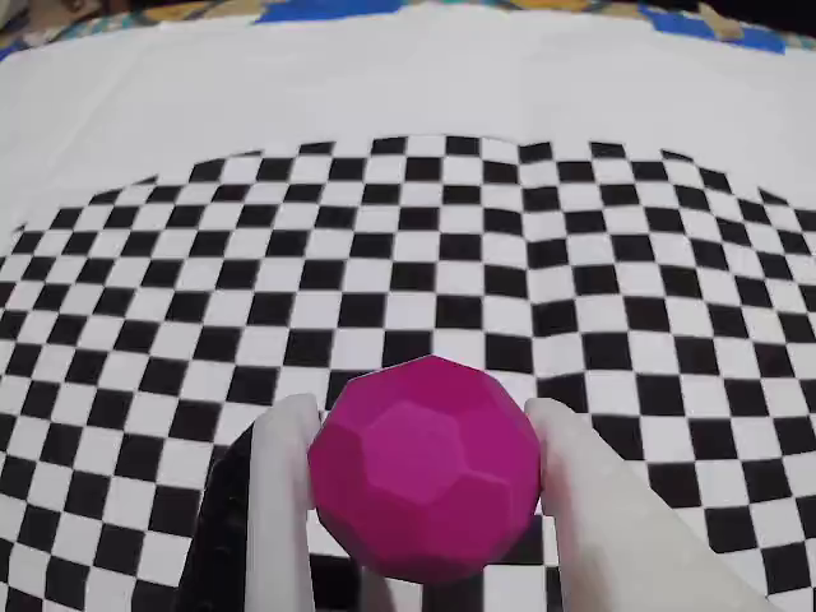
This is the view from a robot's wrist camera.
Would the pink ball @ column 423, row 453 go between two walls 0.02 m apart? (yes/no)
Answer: no
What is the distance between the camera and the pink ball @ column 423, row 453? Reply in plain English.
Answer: I'd say 0.098 m.
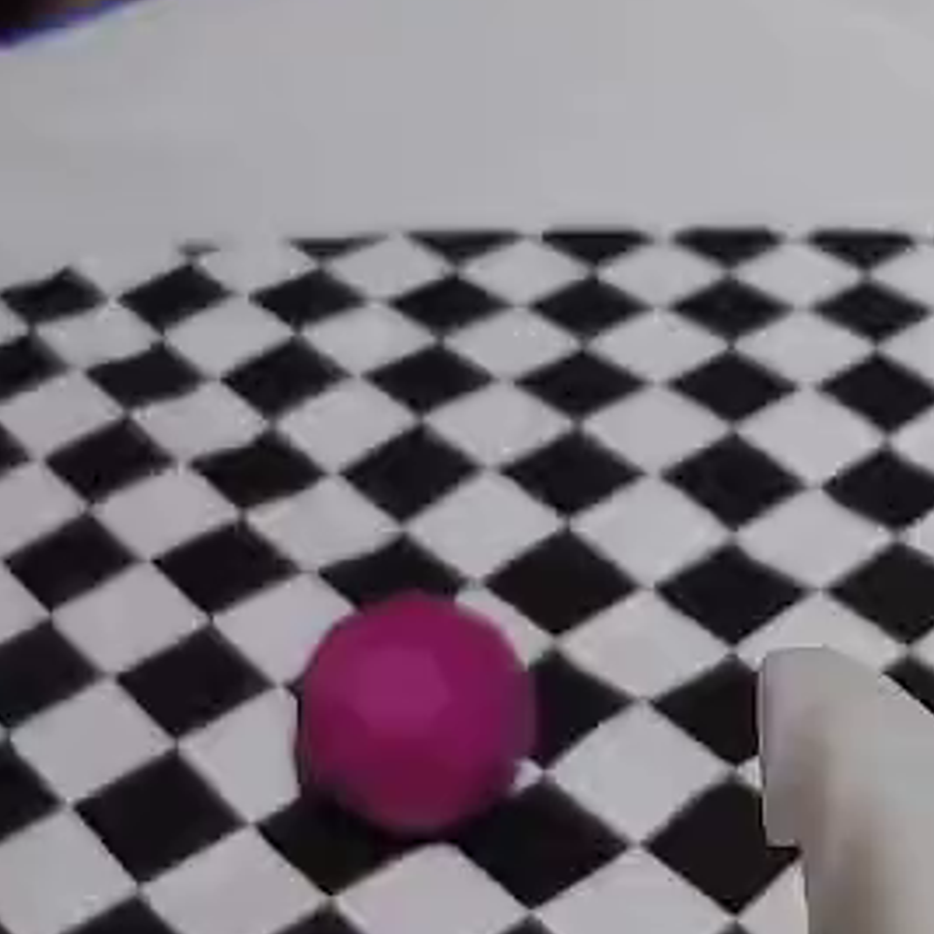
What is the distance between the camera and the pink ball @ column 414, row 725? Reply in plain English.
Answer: I'd say 0.257 m.
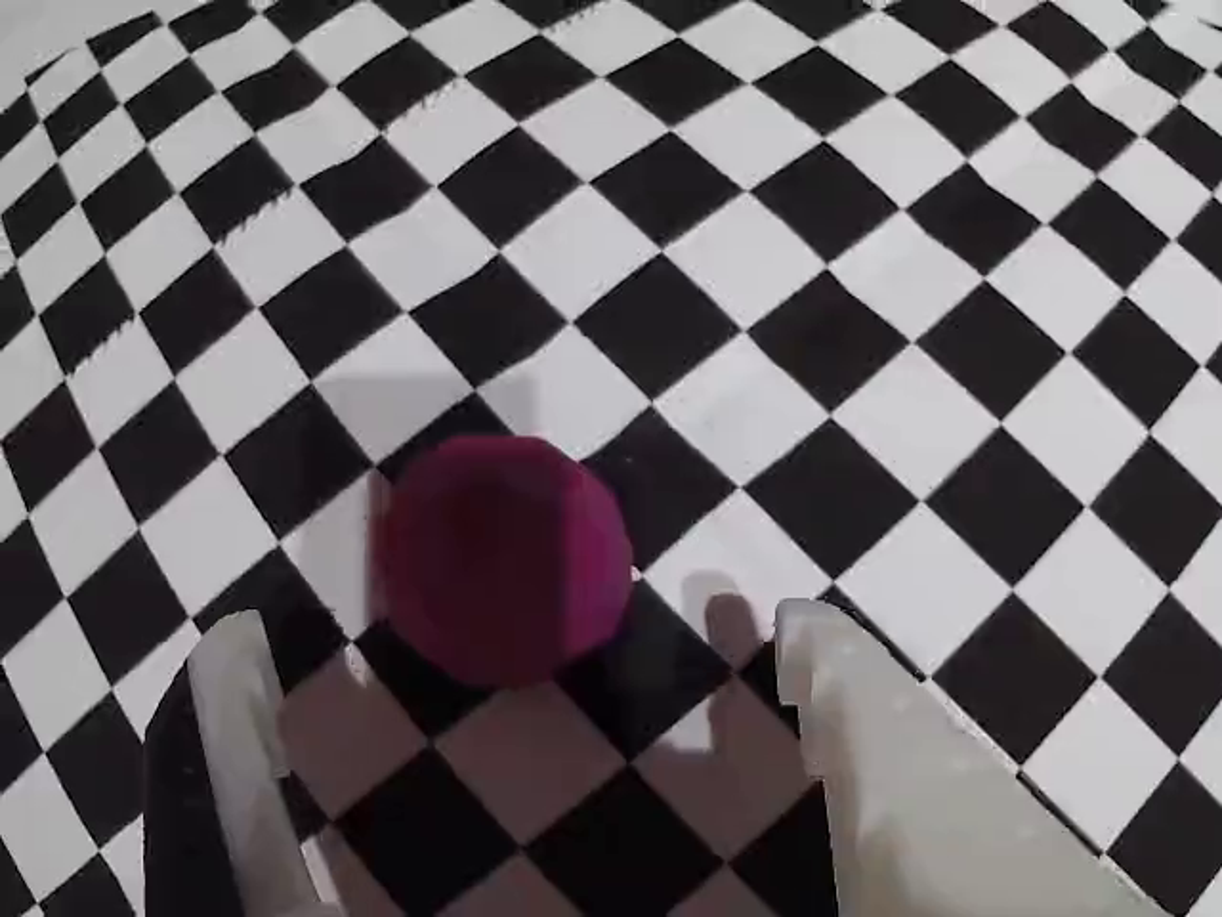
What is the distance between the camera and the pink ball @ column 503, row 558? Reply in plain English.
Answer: I'd say 0.124 m.
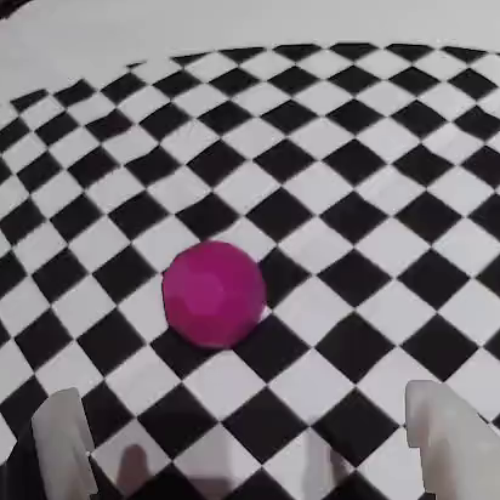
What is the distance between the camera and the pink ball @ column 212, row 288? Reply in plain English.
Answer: I'd say 0.198 m.
